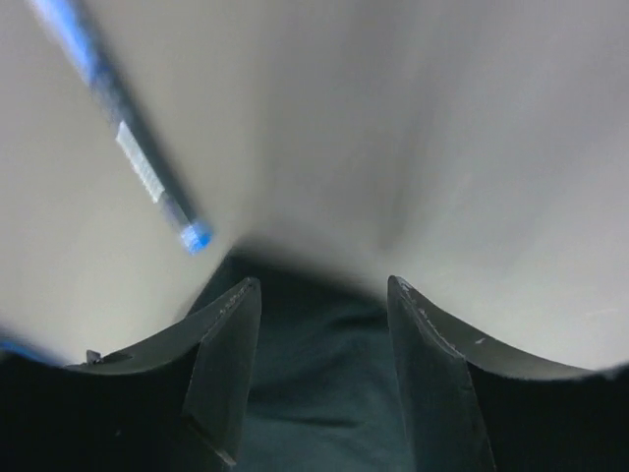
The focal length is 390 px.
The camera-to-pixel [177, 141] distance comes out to 6 inches.
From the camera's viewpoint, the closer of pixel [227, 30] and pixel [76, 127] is pixel [227, 30].
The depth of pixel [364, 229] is 6 inches.
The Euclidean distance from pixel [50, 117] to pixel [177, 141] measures 2 inches.
